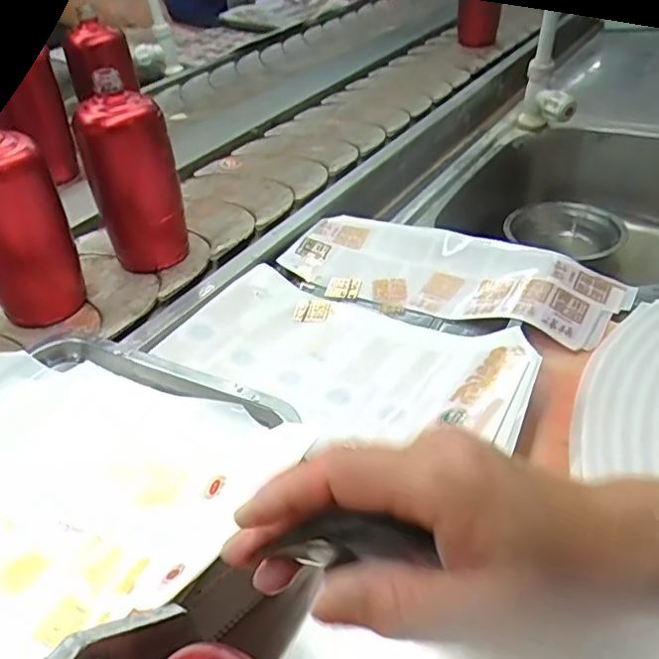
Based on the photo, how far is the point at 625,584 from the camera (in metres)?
0.187

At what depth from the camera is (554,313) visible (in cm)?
54.4

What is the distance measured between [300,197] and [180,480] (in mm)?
462

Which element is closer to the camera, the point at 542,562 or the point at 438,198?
the point at 542,562

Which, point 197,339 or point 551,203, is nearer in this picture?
point 197,339

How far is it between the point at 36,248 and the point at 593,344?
495mm

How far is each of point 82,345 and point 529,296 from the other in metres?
0.391

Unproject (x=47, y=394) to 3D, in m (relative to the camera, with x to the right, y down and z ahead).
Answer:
(-0.216, 0.050, 0.472)

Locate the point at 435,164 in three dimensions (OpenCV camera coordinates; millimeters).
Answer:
(178, -278, 1035)

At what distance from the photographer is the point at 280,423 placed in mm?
403

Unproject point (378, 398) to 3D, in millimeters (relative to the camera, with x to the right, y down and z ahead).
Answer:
(40, 56, 502)

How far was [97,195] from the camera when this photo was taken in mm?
615

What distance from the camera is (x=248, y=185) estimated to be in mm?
831

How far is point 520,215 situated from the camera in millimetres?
966

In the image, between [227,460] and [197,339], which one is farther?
[197,339]

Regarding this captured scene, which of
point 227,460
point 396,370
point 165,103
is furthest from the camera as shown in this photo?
point 165,103

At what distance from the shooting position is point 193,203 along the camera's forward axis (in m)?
0.739

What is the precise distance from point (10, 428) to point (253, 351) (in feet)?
0.658

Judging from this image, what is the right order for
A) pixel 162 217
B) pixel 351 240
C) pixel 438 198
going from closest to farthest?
pixel 162 217
pixel 351 240
pixel 438 198

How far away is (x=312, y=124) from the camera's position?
101.1 cm

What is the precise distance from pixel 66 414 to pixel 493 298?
15.03 inches

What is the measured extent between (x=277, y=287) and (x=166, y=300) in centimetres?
11.1

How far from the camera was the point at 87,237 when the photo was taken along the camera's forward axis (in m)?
0.717
